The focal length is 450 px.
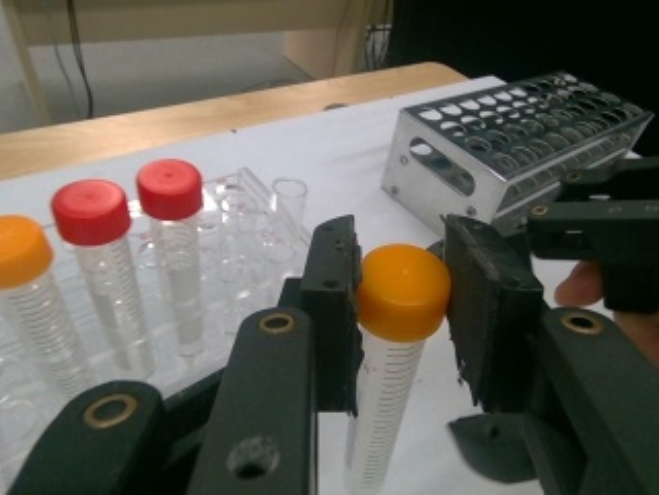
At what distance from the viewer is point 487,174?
0.291 m

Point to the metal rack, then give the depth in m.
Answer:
(493, 133), 0.327 m

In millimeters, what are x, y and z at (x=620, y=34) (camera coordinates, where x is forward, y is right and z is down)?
(959, 652, -478)

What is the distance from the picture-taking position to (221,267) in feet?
0.667

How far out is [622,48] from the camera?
0.961m

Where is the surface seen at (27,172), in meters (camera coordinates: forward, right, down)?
(0.373, -0.243, -0.061)

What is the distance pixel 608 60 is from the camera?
99.6cm

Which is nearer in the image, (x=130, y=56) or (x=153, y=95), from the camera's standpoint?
(x=153, y=95)

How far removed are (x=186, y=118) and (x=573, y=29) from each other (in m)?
1.020

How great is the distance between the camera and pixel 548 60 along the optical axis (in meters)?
1.124

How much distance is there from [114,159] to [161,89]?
5.706 feet

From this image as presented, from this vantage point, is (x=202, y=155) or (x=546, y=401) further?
(x=202, y=155)

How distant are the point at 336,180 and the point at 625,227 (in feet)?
0.869

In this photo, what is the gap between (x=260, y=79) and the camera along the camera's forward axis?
2112mm

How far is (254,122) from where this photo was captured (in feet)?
1.563

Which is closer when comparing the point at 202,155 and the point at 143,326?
the point at 143,326

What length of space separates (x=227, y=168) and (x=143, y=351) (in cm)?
21.8

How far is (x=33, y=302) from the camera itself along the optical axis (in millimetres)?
142
